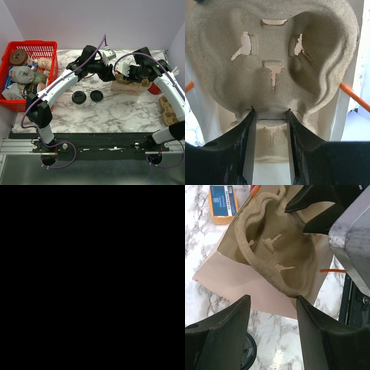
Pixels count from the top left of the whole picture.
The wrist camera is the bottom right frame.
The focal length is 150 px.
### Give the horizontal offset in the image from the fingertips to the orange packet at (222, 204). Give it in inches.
left: 5.8 inches

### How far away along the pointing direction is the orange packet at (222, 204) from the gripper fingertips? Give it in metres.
0.336 metres

